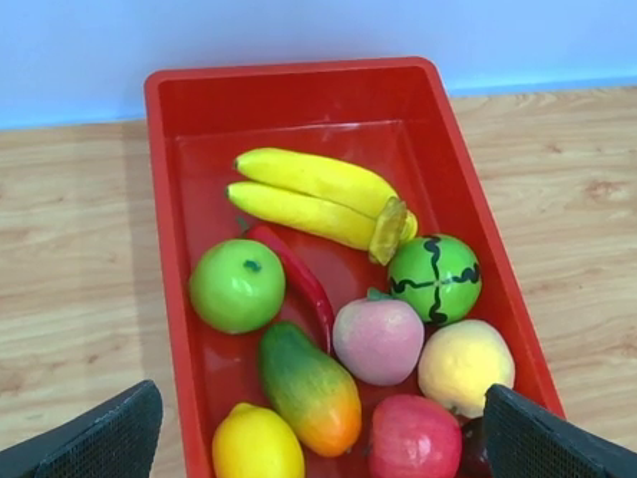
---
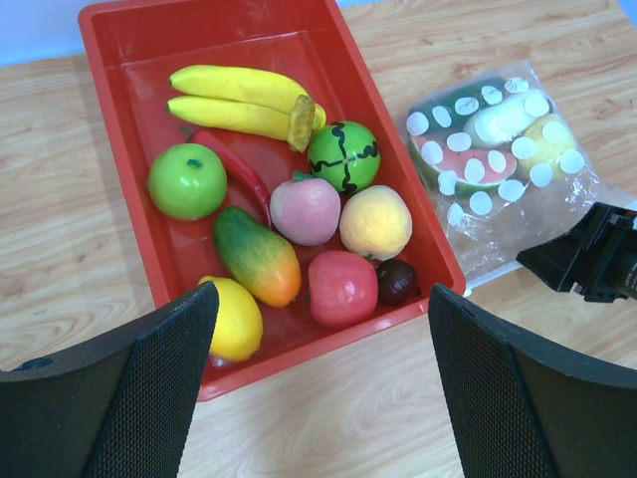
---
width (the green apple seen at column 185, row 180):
79 mm
